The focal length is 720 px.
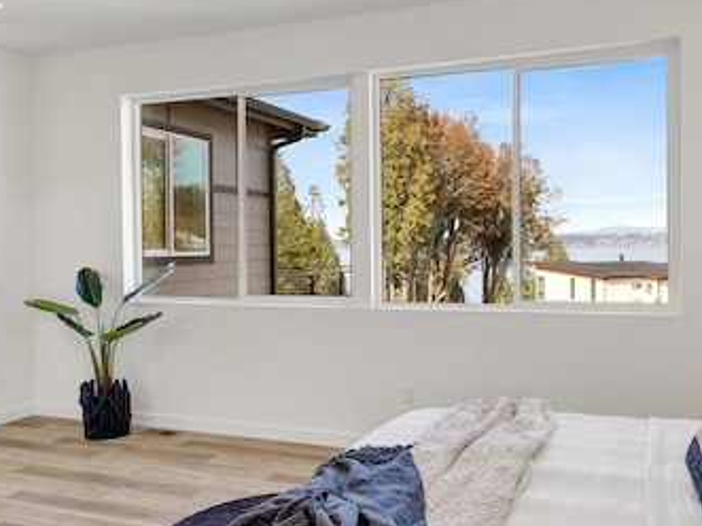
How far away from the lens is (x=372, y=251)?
453 cm

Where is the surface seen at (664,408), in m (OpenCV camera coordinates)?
(1.70, 0.79, 3.78)

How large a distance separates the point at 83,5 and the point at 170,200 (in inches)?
58.6

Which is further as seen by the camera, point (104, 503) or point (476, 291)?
point (476, 291)

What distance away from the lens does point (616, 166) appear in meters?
4.04

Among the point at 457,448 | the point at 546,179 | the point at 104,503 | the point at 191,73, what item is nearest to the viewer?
the point at 457,448

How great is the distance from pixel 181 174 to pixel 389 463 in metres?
3.80

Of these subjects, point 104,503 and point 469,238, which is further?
point 469,238

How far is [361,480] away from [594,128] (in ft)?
9.50

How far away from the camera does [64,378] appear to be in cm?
542

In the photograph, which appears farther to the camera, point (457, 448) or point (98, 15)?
point (98, 15)

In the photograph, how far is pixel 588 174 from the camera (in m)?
4.10

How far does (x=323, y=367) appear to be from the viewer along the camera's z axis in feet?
15.1

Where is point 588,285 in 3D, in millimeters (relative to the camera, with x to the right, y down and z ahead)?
(1376, 132, 4099)

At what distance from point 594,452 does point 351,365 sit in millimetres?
2384

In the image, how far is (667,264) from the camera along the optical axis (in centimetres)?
392

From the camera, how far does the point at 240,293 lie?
5.04 metres

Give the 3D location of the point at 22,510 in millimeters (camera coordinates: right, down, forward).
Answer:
(-1595, 1206, 3499)

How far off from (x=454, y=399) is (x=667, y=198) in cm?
165

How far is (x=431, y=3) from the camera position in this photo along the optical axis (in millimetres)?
4300

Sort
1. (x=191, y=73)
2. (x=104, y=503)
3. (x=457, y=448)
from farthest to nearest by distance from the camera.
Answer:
(x=191, y=73) → (x=104, y=503) → (x=457, y=448)

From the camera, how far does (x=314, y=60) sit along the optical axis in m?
4.62

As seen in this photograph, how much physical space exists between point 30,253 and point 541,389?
3.89 metres
